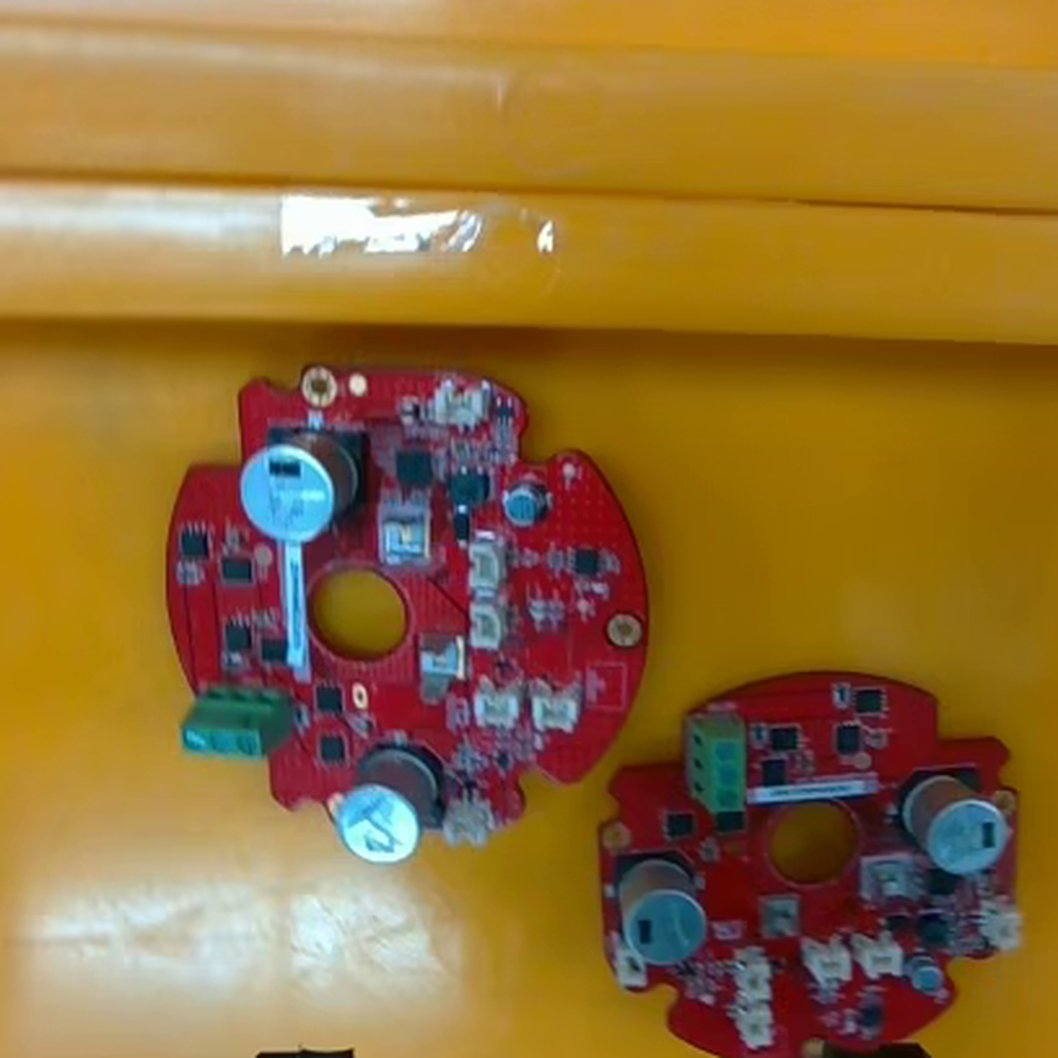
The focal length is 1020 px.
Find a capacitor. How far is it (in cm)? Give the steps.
Position in the image: (299, 488)
Endpoints: (256, 525), (340, 441)
Size in the image = sqrt((340 - 256)^2 + (525 - 441)^2) = 119 px
Actual size ≈ 2.0 cm
Distance = focal length * actual size / size in the image = 1020 * 2.0 / 119 = 17.1 cm
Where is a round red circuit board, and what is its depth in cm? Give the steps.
Position in the image: (688, 875)
Endpoints: (604, 882), (1015, 855)
Size in the image = sqrt((1015 - 604)^2 + (882 - 855)^2) = 412 px
Actual size ≈ 9.0 cm
Distance = focal length * actual size / size in the image = 1020 * 9.0 / 412 = 22.3 cm
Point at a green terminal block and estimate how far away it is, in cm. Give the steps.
Position in the image: (219, 719)
Endpoints: (188, 717), (291, 728)
Size in the image = sqrt((291 - 188)^2 + (728 - 717)^2) = 104 px
Actual size ≈ 1.9 cm
Distance = focal length * actual size / size in the image = 1020 * 1.9 / 104 = 18.6 cm
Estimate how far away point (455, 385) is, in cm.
17.4
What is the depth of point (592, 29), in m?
0.167
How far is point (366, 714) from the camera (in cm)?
19.9
